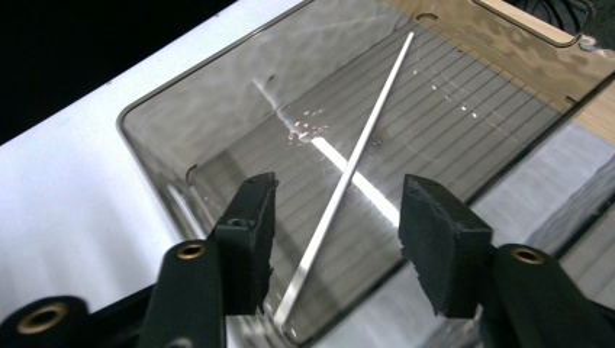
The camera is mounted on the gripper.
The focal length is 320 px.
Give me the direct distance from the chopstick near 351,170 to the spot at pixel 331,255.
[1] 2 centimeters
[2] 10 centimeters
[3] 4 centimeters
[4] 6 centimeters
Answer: 4
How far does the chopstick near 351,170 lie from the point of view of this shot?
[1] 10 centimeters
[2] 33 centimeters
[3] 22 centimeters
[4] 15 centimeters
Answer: 3
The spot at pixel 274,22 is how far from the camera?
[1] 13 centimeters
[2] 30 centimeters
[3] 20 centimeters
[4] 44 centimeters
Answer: 3
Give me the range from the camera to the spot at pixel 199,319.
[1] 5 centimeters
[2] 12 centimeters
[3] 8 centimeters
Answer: 1
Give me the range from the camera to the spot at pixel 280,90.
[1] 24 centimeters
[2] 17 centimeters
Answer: 1
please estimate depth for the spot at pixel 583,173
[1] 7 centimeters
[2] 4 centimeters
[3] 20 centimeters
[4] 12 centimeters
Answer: 3
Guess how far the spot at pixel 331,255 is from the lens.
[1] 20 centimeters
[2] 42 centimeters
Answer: 1
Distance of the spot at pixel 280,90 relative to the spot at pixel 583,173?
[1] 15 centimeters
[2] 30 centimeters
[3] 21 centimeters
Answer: 3
